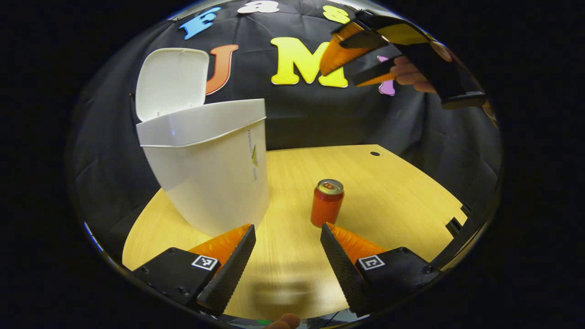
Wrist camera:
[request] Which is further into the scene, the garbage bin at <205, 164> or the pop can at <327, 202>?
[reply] The pop can
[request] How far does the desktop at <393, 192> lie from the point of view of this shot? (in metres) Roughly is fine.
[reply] 0.39 metres
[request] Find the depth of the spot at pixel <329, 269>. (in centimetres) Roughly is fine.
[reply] 20 centimetres
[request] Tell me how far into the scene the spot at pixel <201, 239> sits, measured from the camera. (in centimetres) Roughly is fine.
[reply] 24 centimetres
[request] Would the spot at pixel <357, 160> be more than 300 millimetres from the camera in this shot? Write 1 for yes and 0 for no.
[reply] 1
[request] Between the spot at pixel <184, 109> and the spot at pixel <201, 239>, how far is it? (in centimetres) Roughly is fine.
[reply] 29 centimetres
